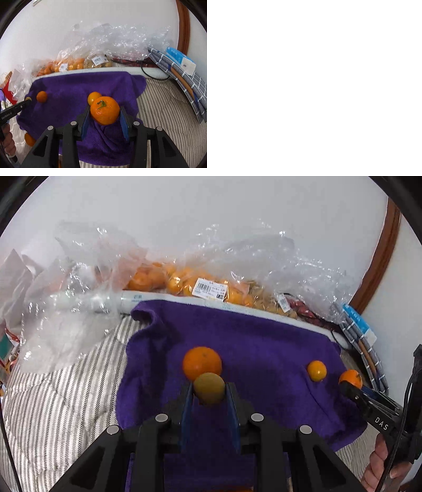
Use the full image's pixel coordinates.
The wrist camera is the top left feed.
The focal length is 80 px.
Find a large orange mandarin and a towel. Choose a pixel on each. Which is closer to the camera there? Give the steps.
Large orange mandarin: pixel (105, 110), depth ≈ 9.7 cm
Towel: pixel (67, 87), depth ≈ 23.3 cm
Depths: 9.7 < 23.3
Closer: large orange mandarin
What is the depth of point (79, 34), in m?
0.292
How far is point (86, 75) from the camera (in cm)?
22.5
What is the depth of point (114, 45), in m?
0.276
